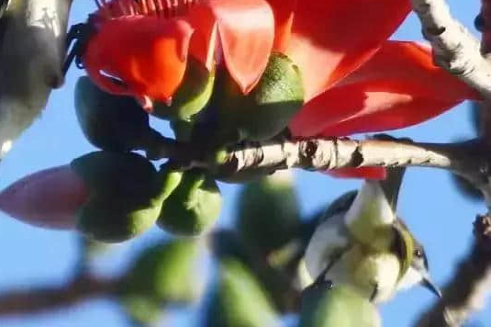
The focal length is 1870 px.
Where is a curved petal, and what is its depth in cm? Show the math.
Pixel: (384, 95)
Edge pixels: (290, 124), (450, 74)
Size in the image = √((450 - 290)² + (124 - 74)²) = 168 px
Real size ≈ 8.3 cm
Distance from the camera = focal length · real size / size in the image = 1870 · 8.3 / 168 = 92.4 cm
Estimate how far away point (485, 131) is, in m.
0.903
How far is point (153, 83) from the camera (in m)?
0.866
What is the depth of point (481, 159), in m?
0.896
